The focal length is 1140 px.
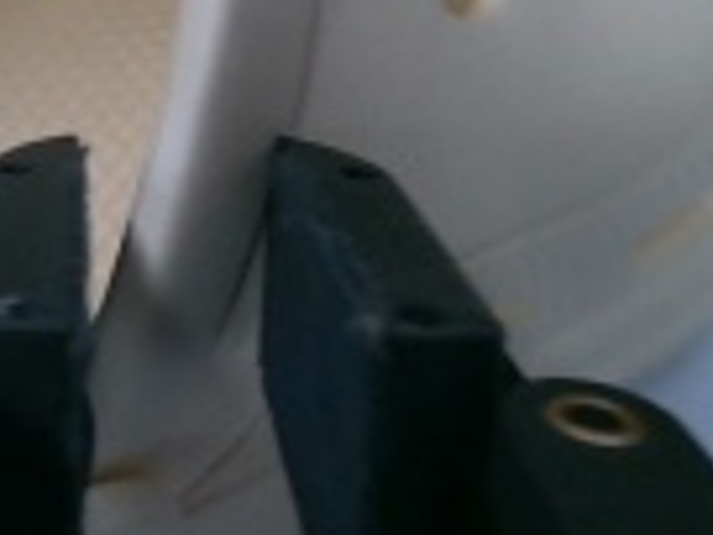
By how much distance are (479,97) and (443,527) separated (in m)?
0.069

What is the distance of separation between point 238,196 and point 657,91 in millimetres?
66

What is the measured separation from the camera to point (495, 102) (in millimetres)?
139

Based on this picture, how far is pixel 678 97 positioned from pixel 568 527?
100mm

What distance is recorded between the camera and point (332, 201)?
93 mm

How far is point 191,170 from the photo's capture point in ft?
0.325

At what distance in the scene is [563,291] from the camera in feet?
0.504

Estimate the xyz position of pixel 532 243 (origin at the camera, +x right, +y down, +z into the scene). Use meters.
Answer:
(0.020, -0.003, 0.145)

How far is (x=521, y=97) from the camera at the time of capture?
5.55 inches

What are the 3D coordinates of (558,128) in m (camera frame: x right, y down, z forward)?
(0.023, -0.017, 0.144)

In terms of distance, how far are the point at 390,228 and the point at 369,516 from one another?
22 millimetres

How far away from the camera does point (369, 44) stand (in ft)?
0.417

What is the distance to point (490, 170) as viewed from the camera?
0.138 meters

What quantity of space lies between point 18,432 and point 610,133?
0.314 ft

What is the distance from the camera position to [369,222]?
0.089m

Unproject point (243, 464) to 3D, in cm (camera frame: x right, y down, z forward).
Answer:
(-1.3, 2.1, 12.6)

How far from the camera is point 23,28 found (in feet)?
0.579
